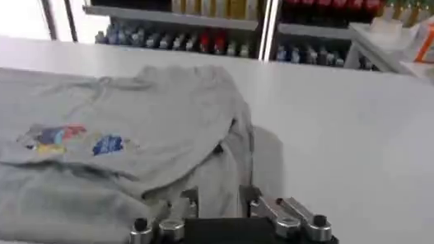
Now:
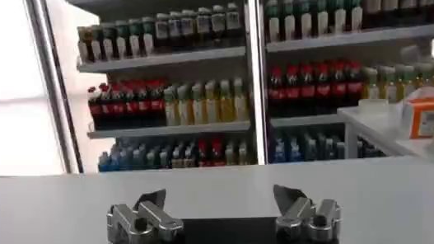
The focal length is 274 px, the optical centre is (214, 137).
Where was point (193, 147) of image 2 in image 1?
[195, 41]
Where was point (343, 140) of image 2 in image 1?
[343, 57]
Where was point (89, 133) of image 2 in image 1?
[84, 7]
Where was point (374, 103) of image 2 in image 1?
[388, 23]
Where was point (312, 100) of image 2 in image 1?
[326, 9]
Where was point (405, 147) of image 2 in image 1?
[408, 68]
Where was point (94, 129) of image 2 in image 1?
[90, 2]
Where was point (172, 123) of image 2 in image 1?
[177, 9]
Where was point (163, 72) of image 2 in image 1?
out of view
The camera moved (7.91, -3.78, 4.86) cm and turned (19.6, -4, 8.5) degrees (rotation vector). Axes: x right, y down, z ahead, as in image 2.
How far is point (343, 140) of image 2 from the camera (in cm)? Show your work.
In image 1: (343, 57)
Lens distortion: small
With the camera's turn undone = (343, 57) rotated by (-19.6, 4, -8.5) degrees = (354, 132)
Parallax in x = 354 - 343 = 11 px
Pixels from centre = 354 - 214 = 140 px
Depth = (focal length * move right - pixels from centre * move ahead) / parallax = (274 * 7.91 - 140 * 4.86) / 11 = (2167.34 - 680.4) / 11 = 1486.94 / 11 = 135.2 cm
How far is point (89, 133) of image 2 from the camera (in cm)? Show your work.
In image 1: (84, 7)
Lens distortion: small
With the camera's turn undone = (84, 7) rotated by (-19.6, 4, -8.5) degrees = (107, 128)
Parallax in x = 107 - 89 = 18 px
Pixels from centre = 107 - 214 = -107 px
Depth = (focal length * move right - pixels from centre * move ahead) / parallax = (274 * 7.91 - (-107) * 4.86) / 18 = (2167.34 - (-520.02)) / 18 = 2687.36 / 18 = 149.3 cm
